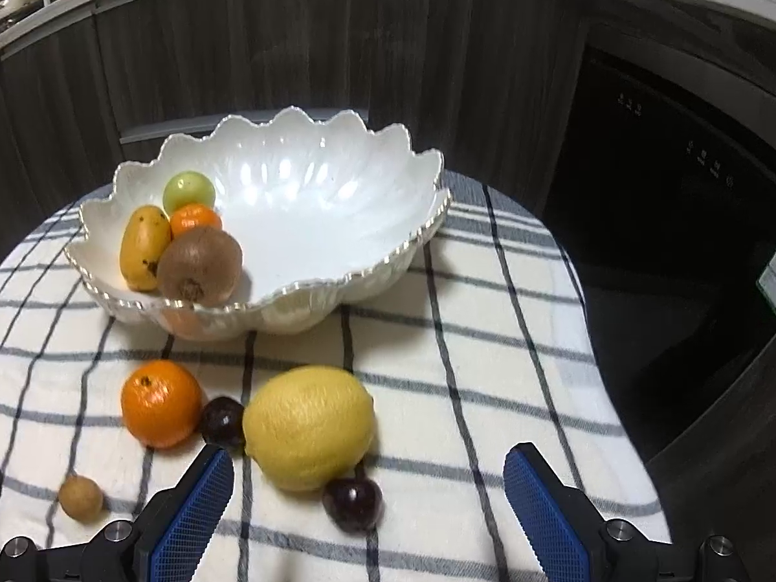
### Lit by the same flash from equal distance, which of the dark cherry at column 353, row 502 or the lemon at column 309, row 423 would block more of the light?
The lemon.

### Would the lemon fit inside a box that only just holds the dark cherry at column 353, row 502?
No.

